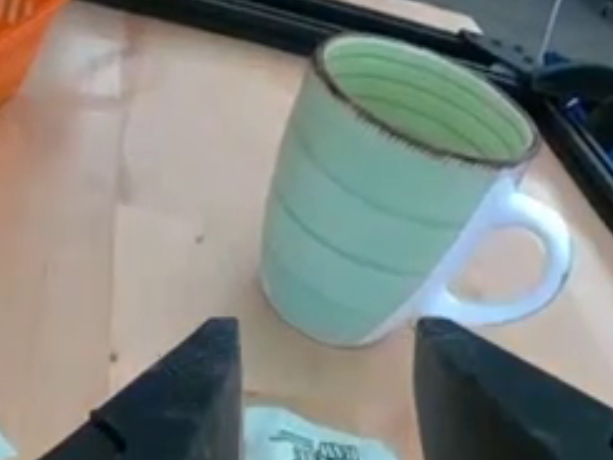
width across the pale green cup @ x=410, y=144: 0.11 meters
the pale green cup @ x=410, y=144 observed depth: 0.26 meters
